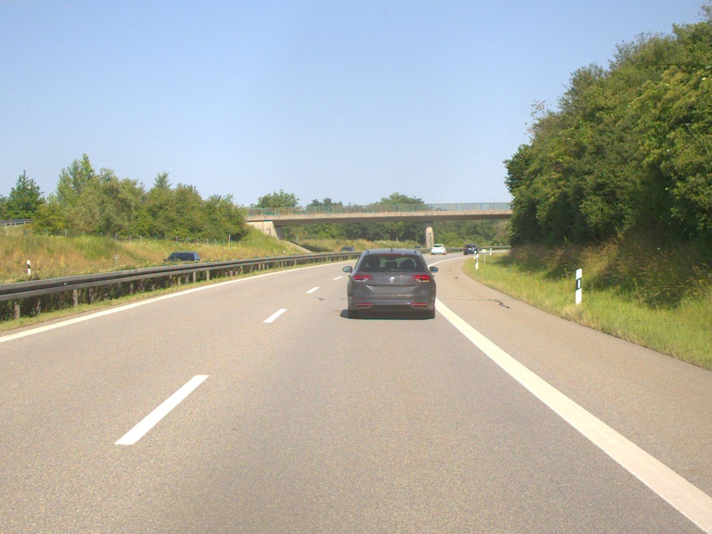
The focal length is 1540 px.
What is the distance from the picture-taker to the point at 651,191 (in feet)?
169

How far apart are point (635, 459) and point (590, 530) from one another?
2825 mm

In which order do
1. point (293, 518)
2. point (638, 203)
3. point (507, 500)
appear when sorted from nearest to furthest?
point (293, 518)
point (507, 500)
point (638, 203)

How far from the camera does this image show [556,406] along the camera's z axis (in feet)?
47.6

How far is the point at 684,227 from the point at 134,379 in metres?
33.1

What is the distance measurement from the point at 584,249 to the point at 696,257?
26.6 metres

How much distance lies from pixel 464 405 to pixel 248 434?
311 cm

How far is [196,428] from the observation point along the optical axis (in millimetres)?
12476

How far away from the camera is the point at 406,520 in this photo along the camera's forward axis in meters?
8.52

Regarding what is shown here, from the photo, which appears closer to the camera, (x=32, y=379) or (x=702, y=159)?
(x=32, y=379)

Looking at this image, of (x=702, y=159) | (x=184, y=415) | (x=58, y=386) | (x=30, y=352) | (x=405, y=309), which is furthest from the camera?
(x=702, y=159)

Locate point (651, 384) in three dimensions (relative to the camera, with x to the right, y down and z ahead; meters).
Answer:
(3.25, 1.28, 16.96)

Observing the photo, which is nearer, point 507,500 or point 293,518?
point 293,518

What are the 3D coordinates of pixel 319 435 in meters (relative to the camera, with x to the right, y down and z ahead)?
(-0.29, 1.32, 12.18)

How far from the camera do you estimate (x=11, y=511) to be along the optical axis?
28.1 feet

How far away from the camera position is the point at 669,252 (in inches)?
1864

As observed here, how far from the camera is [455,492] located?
31.0ft

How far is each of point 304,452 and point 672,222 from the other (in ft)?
133

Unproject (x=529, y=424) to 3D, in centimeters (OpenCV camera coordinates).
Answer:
(147, 133, 1304)

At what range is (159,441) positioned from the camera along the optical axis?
11.6 metres

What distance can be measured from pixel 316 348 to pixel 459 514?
13.0 metres

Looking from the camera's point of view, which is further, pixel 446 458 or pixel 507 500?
pixel 446 458

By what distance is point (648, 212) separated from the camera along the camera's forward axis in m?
52.0
